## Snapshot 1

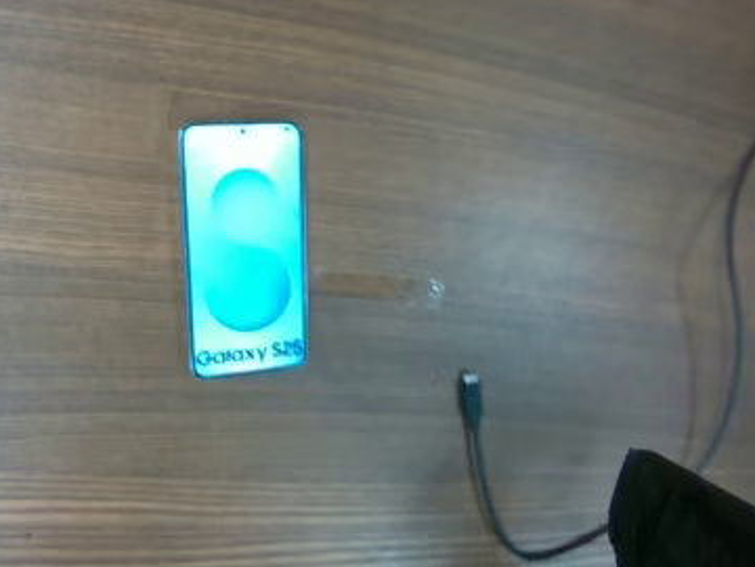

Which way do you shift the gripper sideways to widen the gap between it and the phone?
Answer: right
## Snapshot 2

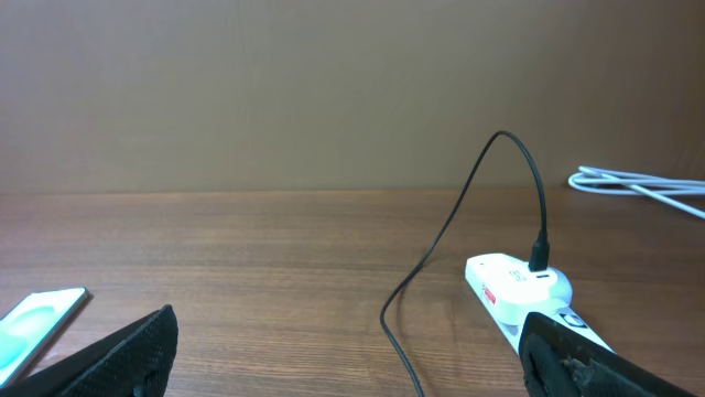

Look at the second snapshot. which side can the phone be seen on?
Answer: left
